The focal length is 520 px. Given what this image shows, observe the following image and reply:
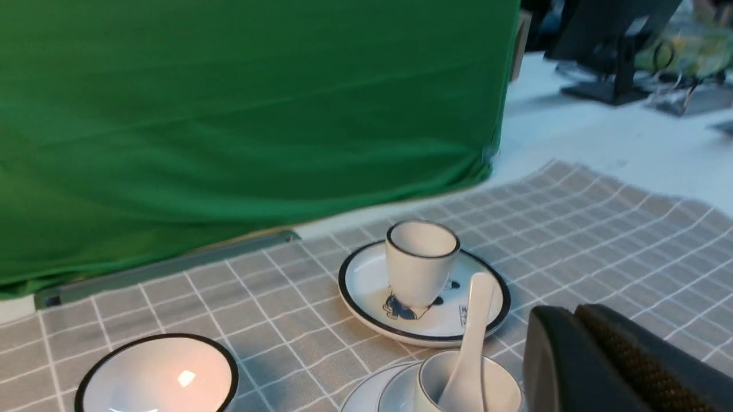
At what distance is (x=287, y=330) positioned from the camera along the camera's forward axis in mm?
521

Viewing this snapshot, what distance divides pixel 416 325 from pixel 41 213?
1.298ft

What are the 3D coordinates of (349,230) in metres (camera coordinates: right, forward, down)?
(-0.026, 0.706, 0.026)

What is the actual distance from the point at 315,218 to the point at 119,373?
0.362m

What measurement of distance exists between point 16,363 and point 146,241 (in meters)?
0.180

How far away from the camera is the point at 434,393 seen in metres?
0.367

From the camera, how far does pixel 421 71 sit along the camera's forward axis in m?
0.736

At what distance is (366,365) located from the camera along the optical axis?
0.487 metres

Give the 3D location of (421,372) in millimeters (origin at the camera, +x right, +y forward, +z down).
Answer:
(37, 358, 111)

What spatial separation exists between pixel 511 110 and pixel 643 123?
12.82 inches

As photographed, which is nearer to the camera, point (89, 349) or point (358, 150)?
point (89, 349)

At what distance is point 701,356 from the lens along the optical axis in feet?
1.782

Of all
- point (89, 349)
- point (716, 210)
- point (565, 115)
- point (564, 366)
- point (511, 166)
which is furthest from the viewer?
point (565, 115)

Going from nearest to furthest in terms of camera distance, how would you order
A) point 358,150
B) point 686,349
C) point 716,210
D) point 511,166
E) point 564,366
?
1. point 564,366
2. point 686,349
3. point 358,150
4. point 716,210
5. point 511,166

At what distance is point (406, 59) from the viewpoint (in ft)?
2.335

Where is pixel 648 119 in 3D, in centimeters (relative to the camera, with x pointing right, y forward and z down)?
(71.2, 132.2, -23.5)

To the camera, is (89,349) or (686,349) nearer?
(89,349)

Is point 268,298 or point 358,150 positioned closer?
point 268,298

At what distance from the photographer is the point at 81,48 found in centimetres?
48.4

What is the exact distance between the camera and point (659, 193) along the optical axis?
0.864 m

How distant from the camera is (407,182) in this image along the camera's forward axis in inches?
31.78

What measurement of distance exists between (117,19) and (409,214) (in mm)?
446

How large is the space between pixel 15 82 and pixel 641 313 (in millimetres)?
686
